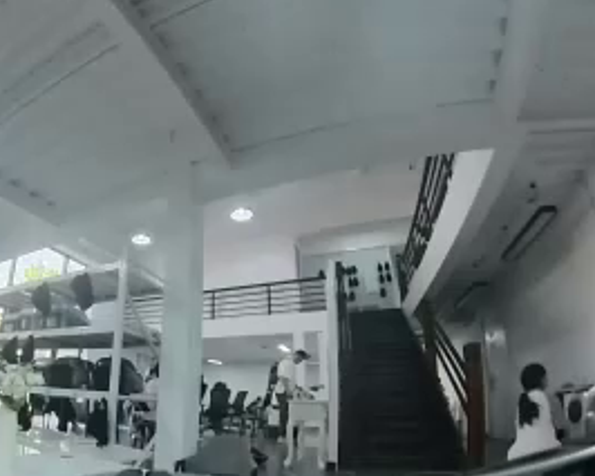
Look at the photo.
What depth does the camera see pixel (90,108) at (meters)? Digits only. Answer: 2.01
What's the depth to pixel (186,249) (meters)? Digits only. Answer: 2.42
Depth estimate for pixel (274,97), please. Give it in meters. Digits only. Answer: 2.33
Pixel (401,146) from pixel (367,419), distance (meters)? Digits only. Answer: 3.28
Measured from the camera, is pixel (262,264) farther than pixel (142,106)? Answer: yes
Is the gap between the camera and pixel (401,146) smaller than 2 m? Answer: no
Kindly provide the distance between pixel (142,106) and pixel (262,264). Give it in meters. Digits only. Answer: 5.88
